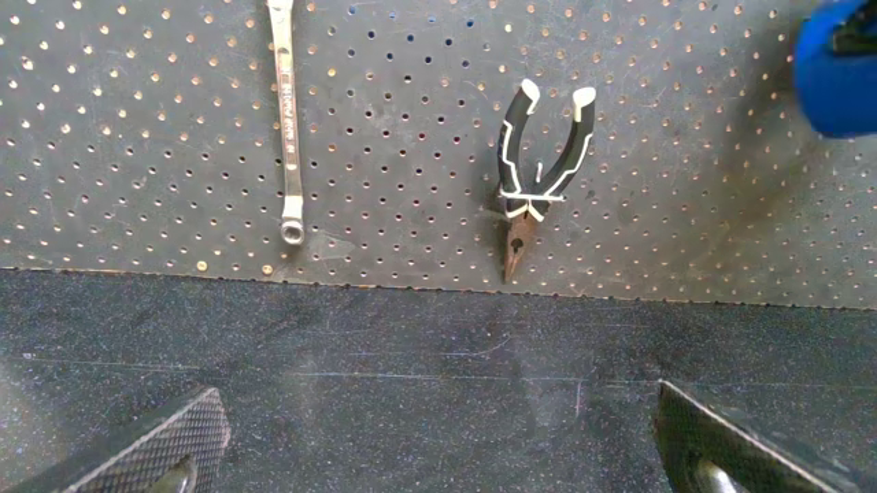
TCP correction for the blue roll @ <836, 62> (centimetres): 23 to the right / 6 up
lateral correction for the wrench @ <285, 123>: left
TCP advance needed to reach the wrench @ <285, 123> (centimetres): 24
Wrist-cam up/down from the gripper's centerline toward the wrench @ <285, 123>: up
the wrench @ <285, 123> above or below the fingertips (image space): above
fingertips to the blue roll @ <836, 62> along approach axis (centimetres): 24
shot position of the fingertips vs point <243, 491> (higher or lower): higher
